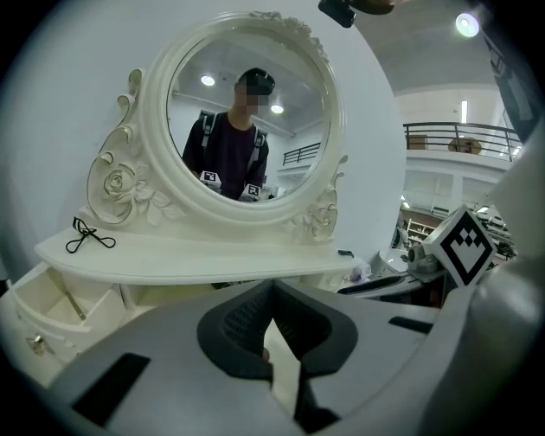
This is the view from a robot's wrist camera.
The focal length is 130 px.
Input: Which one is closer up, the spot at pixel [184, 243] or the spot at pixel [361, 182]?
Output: the spot at pixel [184, 243]
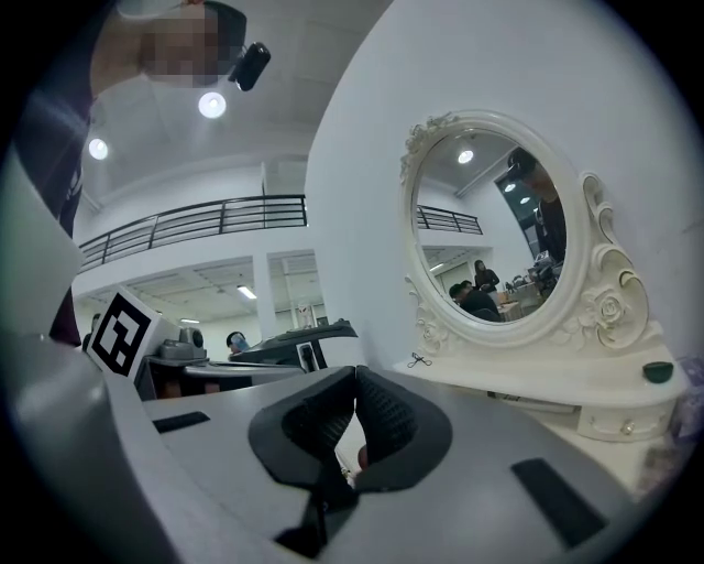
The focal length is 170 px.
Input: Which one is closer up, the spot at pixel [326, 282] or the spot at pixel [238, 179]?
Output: the spot at pixel [326, 282]
